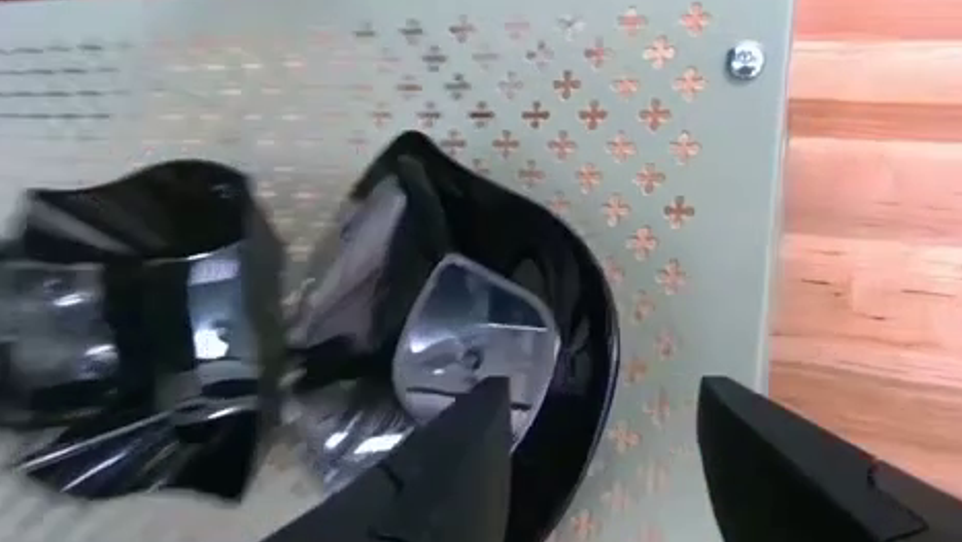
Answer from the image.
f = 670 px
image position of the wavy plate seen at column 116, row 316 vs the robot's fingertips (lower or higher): Higher.
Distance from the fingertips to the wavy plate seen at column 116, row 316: 17.3 cm.
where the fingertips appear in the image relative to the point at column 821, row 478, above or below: Above.
